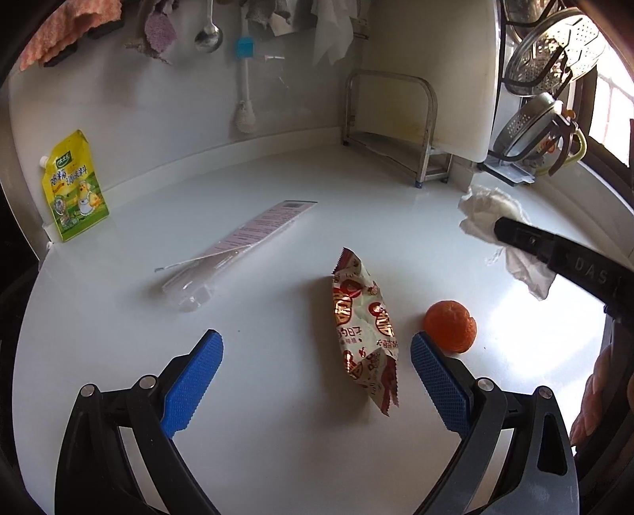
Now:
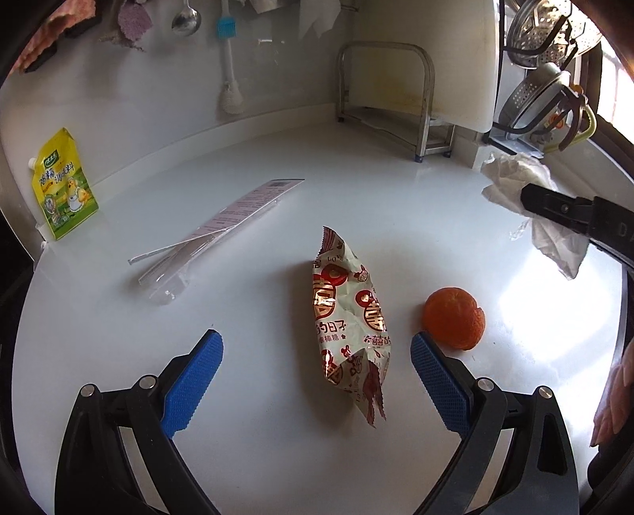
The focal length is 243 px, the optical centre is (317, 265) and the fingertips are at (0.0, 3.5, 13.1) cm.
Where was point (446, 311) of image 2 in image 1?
[444, 319]
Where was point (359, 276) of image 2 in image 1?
[371, 290]
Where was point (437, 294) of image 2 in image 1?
[436, 305]
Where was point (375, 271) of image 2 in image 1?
[383, 287]
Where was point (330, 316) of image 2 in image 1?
[349, 323]
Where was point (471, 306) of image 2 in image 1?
[465, 315]
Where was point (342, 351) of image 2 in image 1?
[360, 351]
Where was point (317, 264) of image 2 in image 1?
[336, 279]
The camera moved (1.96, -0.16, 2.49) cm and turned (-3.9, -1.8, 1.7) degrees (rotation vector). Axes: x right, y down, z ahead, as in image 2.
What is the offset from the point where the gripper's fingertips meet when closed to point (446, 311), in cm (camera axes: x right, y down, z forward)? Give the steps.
In image 1: (444, 319)
Lens distortion: too large to triangulate
Depth by eye ≈ 12.9 cm
Right of the camera ≈ 7.8 cm
Down from the camera ≈ 2.8 cm
From the fingertips = (right, down, depth) - fingertips = (7.8, 2.8, 12.9) - (0.0, 3.5, 13.1) = (7.8, -0.7, -0.2) cm
Is that point where the fingertips would close? no
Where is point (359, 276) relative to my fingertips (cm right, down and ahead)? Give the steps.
In image 1: (371, 290)
Lens distortion: too large to triangulate
Depth by eye ≈ 14.9 cm
Right of the camera = (x - centre x) * depth / focal length = (359 - 317) * 14.9 / 243 = 2.6 cm
Down from the camera = (y - centre y) * depth / focal length = (276 - 265) * 14.9 / 243 = 0.7 cm
From the fingertips = (right, down, depth) - fingertips = (2.6, 0.7, 14.9) - (0.0, 3.5, 13.1) = (2.6, -2.8, 1.8) cm
Is that point where the fingertips would close? no
